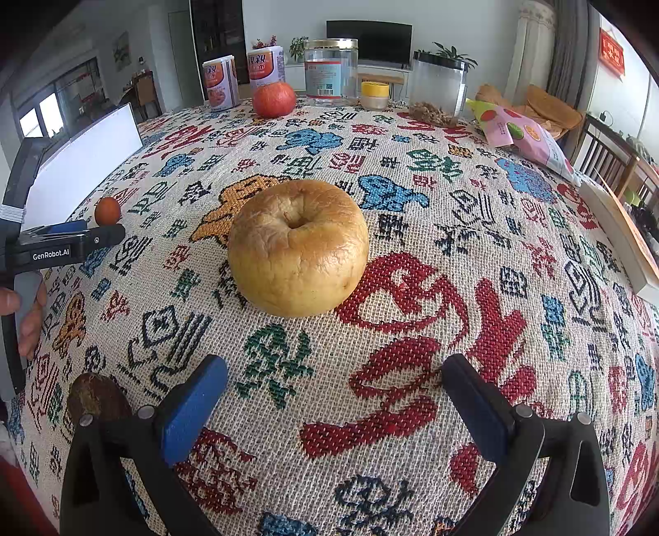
**Question:** To guard the red fruit at (273, 101) against a sideways collision with the small yellow-lidded jar at (374, 97), on which side of the red fruit at (273, 101) should a bumper go, left or right?
**Answer:** right

**Question:** Rotating the image by a half turn, which half holds the snack bag at (504, 127), left or right?
**Answer:** left

**Question:** Once the picture is rotated 180 degrees, which would have the smaller top-origin y pixel value, the large yellow fruit at (298, 239) or the small yellow-lidded jar at (374, 97)?
**Answer:** the large yellow fruit

**Question:** Moving sideways, through which edge could the snack bag at (504, 127) leave the frame only after the longer trip: left or right?
**Answer:** left

